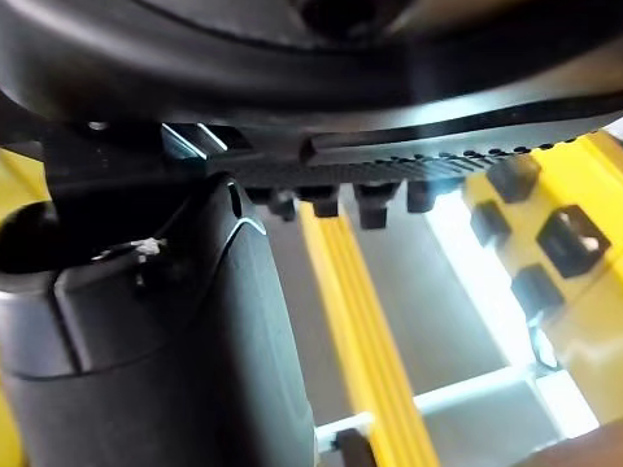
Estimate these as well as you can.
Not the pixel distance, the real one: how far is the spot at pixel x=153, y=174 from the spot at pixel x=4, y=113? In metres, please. Roughly 0.030 m.
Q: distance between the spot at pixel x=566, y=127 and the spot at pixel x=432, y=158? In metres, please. Roughly 0.023 m.
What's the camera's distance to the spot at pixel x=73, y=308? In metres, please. Roughly 0.050 m.
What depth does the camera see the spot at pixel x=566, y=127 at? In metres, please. Roughly 0.068 m.
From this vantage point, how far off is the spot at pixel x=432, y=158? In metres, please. Roughly 0.082 m.
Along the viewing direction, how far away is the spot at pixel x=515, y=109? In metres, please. Roughly 0.062 m.
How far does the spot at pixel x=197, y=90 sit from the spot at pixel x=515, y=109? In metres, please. Roughly 0.048 m.
